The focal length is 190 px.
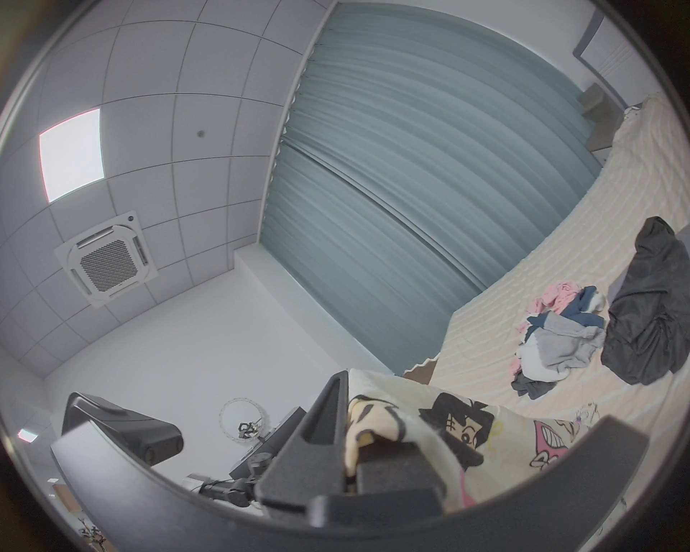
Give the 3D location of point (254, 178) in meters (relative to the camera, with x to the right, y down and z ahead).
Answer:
(-1.122, -1.216, 2.031)

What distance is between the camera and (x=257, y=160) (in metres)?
1.870

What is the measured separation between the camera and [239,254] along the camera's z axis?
2583 millimetres

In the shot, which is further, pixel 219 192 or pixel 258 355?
pixel 258 355

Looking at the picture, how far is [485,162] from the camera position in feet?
3.130

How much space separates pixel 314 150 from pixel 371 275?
1.417 metres

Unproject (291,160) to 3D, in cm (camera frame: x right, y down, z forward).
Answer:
(-61.2, -131.7, 188.6)

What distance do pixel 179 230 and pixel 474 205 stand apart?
111.53 inches

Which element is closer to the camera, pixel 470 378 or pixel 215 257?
pixel 470 378

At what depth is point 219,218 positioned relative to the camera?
2007 millimetres

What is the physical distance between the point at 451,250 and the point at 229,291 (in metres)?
2.838

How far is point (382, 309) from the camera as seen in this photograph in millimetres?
2014

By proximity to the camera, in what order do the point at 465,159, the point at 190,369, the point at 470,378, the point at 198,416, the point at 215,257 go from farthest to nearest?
the point at 215,257
the point at 190,369
the point at 198,416
the point at 465,159
the point at 470,378

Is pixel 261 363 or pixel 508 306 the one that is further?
pixel 261 363

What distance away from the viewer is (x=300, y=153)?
1771 millimetres

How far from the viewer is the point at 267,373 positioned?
201.5 centimetres

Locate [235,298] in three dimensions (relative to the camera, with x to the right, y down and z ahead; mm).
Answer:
(-1595, 332, 2466)

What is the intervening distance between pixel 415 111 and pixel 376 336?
7.569ft

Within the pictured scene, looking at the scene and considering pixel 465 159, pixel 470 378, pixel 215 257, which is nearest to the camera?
pixel 470 378

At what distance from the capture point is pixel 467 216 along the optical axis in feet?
3.881

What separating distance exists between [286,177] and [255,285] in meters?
1.531

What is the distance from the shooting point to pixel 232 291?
250.7 cm

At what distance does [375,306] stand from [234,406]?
1.955 metres
